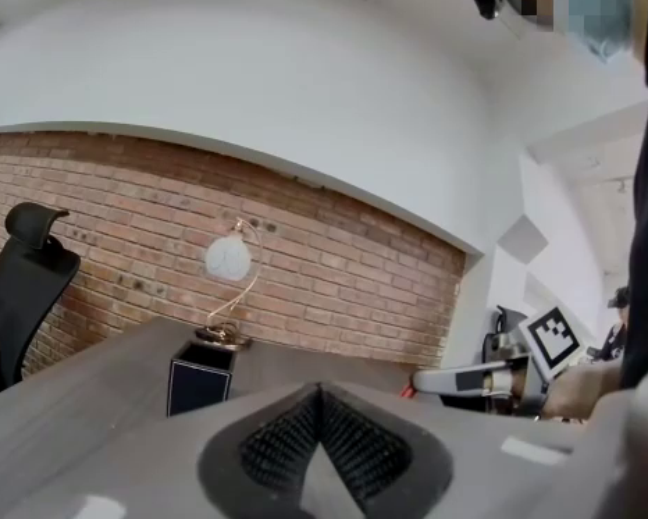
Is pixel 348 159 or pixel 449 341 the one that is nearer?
pixel 348 159

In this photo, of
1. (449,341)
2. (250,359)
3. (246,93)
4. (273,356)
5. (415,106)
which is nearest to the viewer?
(250,359)

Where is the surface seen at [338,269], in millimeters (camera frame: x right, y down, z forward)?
(61, 40, 871)

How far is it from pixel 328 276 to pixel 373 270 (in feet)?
0.682

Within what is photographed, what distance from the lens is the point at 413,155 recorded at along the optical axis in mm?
869

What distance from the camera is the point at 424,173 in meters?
0.879

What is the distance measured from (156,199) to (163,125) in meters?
0.281

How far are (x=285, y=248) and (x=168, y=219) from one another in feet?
1.559

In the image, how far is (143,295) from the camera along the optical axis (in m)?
0.634

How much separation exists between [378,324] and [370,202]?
53.5cm

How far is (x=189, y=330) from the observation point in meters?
0.617

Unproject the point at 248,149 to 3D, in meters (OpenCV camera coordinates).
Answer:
(-0.259, -0.392, 0.677)

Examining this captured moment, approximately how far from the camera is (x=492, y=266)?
2.995ft

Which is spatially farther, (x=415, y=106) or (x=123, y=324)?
(x=415, y=106)

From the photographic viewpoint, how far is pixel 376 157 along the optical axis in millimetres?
808

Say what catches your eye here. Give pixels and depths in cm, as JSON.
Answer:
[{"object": "black pen holder", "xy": [199, 381], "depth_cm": 22.8}]

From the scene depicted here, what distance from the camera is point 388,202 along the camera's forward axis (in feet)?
2.681

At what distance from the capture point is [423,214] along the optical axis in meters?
0.854
